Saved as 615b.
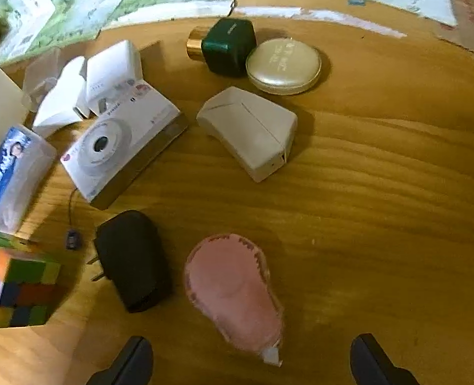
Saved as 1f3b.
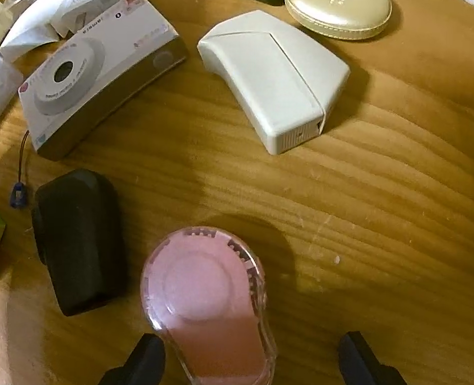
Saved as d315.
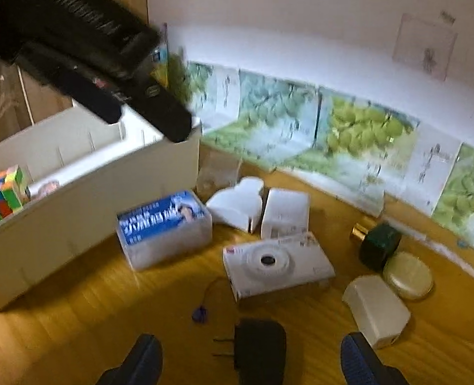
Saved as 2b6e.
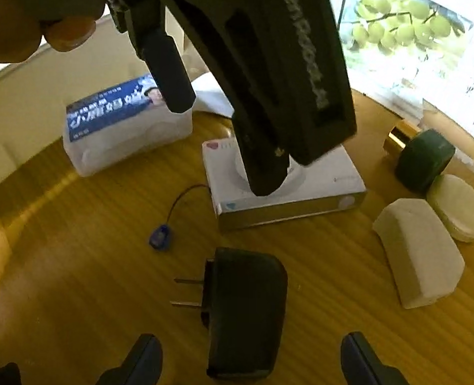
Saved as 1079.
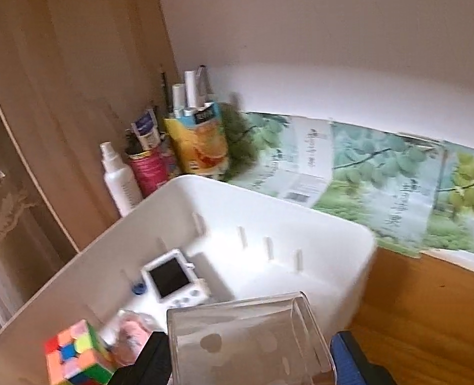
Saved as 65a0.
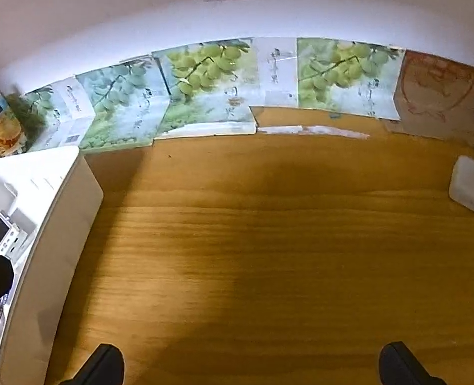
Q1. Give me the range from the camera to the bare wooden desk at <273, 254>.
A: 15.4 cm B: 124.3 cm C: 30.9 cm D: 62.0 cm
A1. C

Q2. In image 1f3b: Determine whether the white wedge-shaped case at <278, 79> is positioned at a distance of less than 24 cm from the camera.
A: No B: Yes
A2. B

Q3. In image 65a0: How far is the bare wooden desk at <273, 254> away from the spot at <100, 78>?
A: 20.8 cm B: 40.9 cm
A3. B

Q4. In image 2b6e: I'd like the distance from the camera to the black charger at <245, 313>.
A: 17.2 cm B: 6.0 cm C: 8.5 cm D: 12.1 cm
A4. D

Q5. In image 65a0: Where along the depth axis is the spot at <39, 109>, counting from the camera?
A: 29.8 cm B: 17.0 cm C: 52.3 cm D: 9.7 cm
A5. C

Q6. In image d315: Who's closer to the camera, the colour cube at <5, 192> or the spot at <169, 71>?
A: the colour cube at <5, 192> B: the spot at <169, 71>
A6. A

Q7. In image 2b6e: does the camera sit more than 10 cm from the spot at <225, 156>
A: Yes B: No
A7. A

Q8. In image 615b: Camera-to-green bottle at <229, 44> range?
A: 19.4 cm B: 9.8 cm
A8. A

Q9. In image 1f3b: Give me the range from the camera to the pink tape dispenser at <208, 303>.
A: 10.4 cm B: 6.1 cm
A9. A

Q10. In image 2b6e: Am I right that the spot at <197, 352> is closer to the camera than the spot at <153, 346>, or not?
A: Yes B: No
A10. B

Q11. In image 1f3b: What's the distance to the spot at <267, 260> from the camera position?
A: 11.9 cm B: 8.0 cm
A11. A

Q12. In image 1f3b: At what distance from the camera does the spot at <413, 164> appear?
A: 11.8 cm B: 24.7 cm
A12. A

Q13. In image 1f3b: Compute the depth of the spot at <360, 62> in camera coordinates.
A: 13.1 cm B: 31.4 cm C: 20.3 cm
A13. A

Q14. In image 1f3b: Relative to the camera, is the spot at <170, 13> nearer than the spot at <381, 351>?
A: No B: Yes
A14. A

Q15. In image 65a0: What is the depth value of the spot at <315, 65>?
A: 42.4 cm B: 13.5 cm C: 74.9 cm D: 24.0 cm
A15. A

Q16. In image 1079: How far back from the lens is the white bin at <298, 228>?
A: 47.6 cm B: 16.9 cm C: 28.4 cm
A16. C

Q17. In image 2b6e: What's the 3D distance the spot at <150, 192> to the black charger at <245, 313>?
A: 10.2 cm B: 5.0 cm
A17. A

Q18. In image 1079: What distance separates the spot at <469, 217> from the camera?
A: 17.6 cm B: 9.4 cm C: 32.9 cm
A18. C

